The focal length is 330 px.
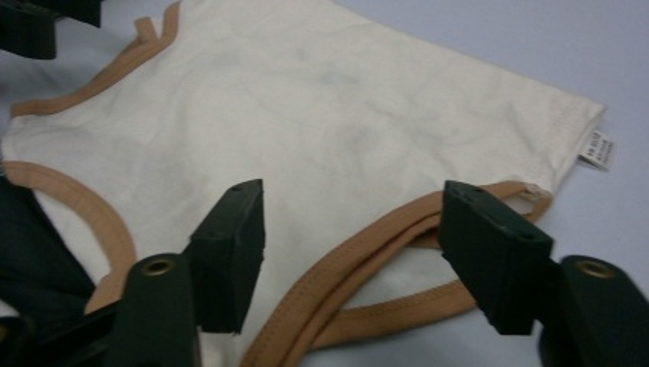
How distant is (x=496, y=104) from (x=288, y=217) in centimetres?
12.5

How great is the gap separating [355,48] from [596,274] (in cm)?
19.0

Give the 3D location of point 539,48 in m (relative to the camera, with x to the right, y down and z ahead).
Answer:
(0.133, -0.083, 0.204)

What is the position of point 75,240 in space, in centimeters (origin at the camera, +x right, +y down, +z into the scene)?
(-11.2, 2.6, 14.9)

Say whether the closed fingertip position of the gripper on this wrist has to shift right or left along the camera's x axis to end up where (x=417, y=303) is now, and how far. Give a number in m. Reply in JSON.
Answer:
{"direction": "right", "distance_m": 0.025}

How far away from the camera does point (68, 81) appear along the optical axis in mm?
232

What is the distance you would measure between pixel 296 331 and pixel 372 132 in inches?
4.00

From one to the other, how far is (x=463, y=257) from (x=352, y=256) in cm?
5.6

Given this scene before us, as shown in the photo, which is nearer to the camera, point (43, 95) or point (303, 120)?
point (303, 120)

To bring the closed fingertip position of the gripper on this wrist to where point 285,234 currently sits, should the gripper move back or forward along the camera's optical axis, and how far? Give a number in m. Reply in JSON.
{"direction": "forward", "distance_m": 0.030}

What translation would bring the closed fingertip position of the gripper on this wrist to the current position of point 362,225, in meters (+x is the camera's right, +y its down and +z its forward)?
(0.007, 0.011, 0.029)

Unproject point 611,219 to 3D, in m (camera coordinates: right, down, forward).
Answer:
(0.118, 0.015, 0.136)

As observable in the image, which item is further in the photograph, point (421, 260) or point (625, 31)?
point (625, 31)

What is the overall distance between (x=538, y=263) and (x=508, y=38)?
0.651 ft

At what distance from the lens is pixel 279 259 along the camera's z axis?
13.6 centimetres

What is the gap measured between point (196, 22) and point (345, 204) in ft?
0.677

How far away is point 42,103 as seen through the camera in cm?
20.7

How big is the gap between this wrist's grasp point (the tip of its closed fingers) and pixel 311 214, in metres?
0.038

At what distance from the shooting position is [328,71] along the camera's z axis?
205 mm

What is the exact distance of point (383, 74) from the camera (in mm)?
198

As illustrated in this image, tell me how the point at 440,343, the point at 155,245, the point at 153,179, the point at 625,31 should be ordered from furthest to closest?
1. the point at 625,31
2. the point at 153,179
3. the point at 155,245
4. the point at 440,343

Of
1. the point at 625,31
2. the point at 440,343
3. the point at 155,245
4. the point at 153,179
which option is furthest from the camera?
the point at 625,31

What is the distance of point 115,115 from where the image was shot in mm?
202

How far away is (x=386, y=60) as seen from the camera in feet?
0.675

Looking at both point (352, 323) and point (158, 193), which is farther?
point (158, 193)

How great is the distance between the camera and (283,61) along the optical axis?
21.4 centimetres

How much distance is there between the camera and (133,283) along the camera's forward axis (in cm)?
6.3
